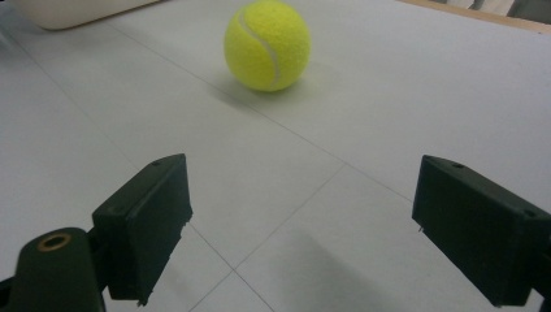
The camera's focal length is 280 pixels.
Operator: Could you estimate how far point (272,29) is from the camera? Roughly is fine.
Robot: approximately 19 cm
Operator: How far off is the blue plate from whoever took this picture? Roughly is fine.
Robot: not in frame
